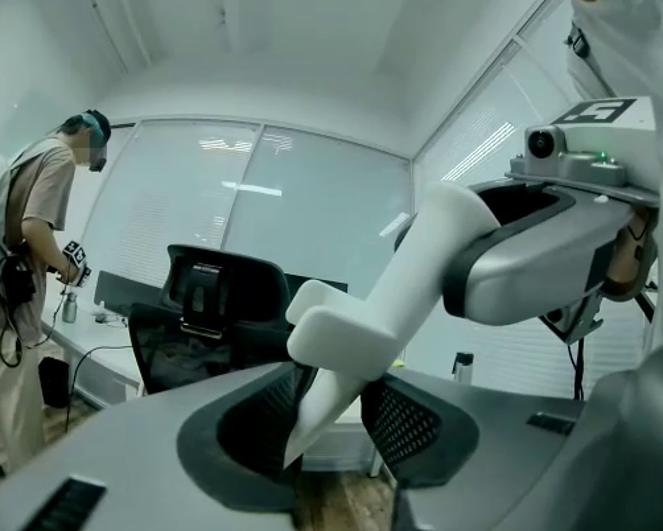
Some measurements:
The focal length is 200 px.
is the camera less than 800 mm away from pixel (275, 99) no
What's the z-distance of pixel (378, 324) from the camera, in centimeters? Around 6.8 cm.
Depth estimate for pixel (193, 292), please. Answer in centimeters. Roughly 34.4 cm from the viewpoint.
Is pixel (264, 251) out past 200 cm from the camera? no
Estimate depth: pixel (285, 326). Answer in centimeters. The depth is 45.2 cm.
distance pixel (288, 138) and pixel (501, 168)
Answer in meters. Around 1.418 m.
